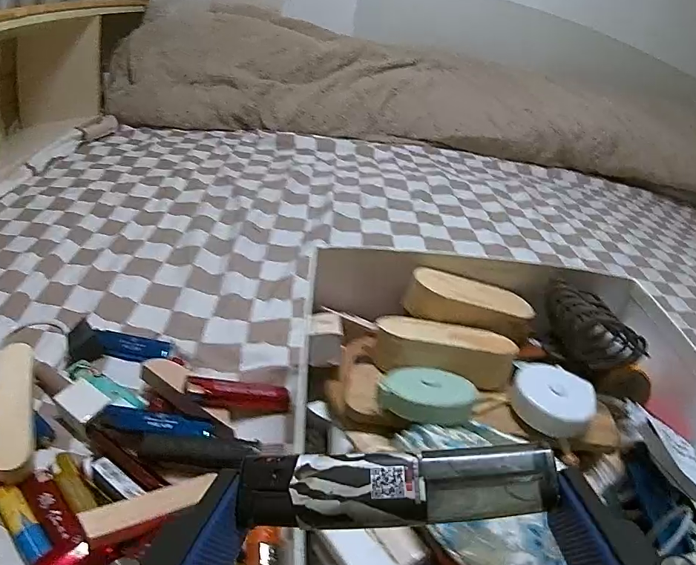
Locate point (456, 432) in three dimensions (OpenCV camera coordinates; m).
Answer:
(0.052, 0.072, 0.208)

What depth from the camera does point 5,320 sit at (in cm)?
35.4

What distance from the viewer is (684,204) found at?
3.145 ft

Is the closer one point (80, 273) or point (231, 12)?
point (80, 273)

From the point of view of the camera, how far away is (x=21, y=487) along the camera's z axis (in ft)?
0.707

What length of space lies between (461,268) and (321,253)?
0.099 metres

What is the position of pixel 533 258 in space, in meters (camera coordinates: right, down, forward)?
(0.247, -0.038, 0.580)

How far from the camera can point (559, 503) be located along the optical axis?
0.300ft

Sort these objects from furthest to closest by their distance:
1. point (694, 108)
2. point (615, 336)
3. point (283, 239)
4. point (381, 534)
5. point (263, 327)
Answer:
point (694, 108) → point (283, 239) → point (263, 327) → point (615, 336) → point (381, 534)

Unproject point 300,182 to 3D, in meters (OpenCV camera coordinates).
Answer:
(-0.076, -0.157, 0.705)

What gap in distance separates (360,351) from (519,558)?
167mm

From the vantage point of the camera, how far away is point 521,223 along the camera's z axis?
67.1 centimetres

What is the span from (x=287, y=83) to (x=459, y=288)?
80.8 cm

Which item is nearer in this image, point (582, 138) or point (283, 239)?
point (283, 239)

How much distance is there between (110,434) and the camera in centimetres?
27.0

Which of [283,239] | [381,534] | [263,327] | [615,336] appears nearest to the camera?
[381,534]

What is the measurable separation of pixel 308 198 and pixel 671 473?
0.579 metres

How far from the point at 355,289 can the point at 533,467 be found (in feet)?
0.767

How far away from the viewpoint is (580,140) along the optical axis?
92.4cm

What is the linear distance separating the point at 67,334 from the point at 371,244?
14.29 inches

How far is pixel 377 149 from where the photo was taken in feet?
2.916

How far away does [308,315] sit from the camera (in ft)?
0.815

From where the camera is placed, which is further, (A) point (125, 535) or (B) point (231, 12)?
(B) point (231, 12)
